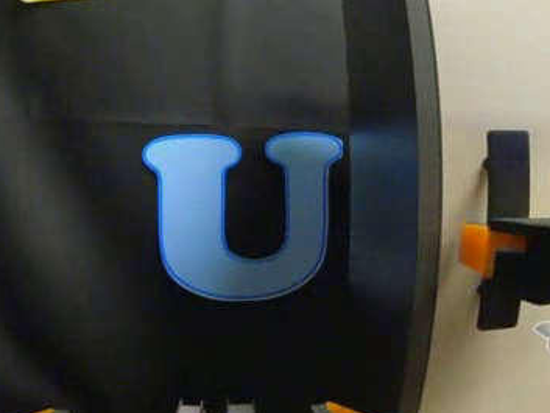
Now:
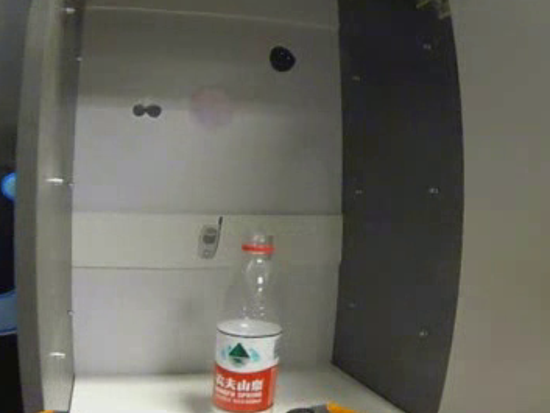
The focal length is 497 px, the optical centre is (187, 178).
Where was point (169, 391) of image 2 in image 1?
hidden
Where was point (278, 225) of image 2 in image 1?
hidden
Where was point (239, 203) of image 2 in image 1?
hidden
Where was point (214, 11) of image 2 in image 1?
out of view
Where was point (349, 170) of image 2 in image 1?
out of view
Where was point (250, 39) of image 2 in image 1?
hidden
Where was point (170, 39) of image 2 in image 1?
hidden
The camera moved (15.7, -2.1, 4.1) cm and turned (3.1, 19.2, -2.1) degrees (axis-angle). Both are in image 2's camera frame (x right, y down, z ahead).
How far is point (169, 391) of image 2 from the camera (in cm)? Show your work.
In image 1: hidden, so can't triangulate
Estimated depth: about 55.1 cm
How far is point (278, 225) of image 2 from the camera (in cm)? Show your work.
In image 1: hidden, so can't triangulate
Estimated depth: about 63.7 cm
